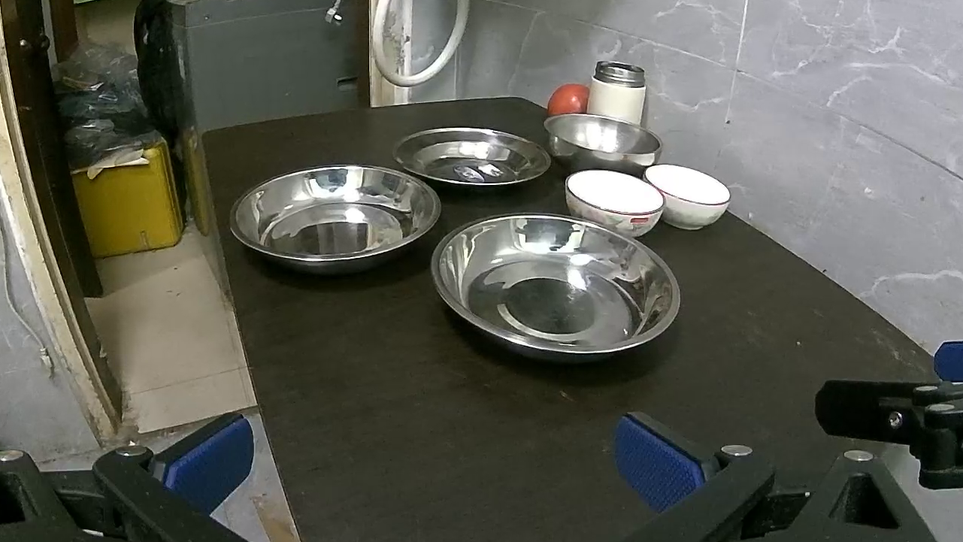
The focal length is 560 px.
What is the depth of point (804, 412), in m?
0.289
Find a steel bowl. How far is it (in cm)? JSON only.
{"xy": [559, 289], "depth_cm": 38.7}
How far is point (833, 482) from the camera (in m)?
0.073
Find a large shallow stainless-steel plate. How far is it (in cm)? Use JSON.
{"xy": [458, 156], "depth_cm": 59.3}
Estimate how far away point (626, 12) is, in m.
0.598
